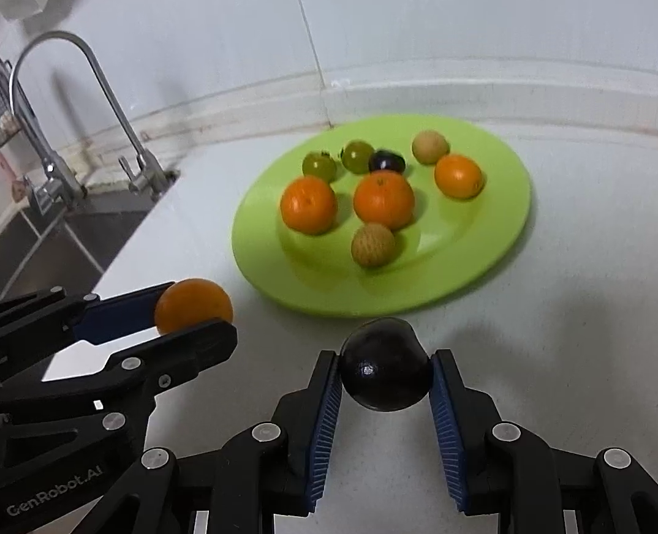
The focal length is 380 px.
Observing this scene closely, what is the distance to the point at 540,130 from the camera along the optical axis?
291mm

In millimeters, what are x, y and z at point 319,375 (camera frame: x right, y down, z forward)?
(-3, 29, 101)

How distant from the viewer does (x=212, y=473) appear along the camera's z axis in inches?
2.76

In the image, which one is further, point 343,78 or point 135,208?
point 135,208

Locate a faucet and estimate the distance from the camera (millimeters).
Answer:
(119,114), 366 millimeters

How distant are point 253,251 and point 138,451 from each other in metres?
0.185

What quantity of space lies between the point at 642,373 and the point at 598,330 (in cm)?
3.6

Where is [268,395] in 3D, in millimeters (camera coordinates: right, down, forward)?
(-35, 71, 200)

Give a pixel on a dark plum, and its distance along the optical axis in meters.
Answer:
[385,364], 0.103 meters

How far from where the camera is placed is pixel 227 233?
12.31 inches

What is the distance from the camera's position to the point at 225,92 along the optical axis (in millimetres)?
415

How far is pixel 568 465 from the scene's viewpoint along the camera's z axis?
0.061 m

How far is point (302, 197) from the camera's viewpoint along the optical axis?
249 millimetres

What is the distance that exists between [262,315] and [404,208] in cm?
11.4

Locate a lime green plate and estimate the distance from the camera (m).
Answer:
[502, 230], 0.206 m

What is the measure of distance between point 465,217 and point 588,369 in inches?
4.94

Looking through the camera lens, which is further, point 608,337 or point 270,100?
point 270,100

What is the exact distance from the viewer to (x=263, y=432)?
0.078m

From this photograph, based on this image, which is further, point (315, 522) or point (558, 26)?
point (558, 26)

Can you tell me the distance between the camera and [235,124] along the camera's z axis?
43.0cm
